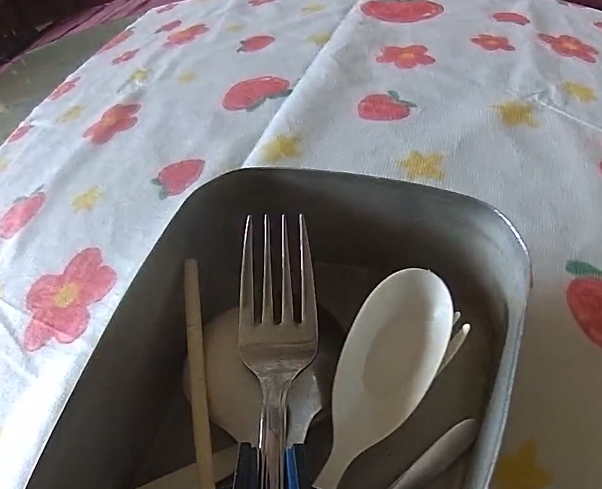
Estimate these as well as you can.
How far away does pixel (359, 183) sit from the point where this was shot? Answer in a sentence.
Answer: In this image, the depth of pixel (359, 183) is roughly 157 mm.
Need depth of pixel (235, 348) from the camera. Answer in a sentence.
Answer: From the lens, pixel (235, 348) is about 153 mm away.
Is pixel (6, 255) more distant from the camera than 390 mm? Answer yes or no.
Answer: No
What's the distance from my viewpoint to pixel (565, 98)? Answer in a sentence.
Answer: In this image, the depth of pixel (565, 98) is roughly 262 mm.
